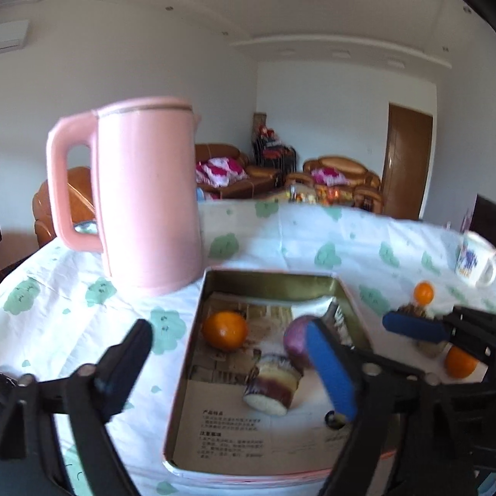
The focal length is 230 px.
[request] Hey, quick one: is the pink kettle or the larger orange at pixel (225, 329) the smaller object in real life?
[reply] larger orange
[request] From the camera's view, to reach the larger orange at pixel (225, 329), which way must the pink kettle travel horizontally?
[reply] right
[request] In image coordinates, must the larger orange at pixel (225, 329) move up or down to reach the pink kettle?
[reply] up
